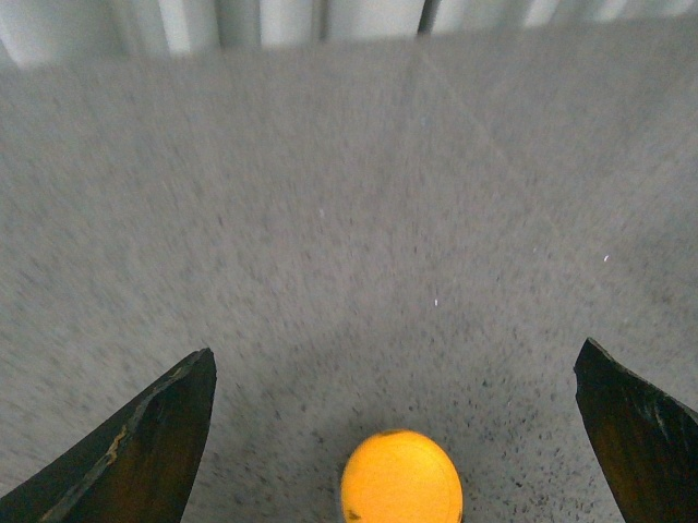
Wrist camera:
**Check whether the yellow cap @ (398, 479) sits less than 2 cm away from the jaw tips.**
no

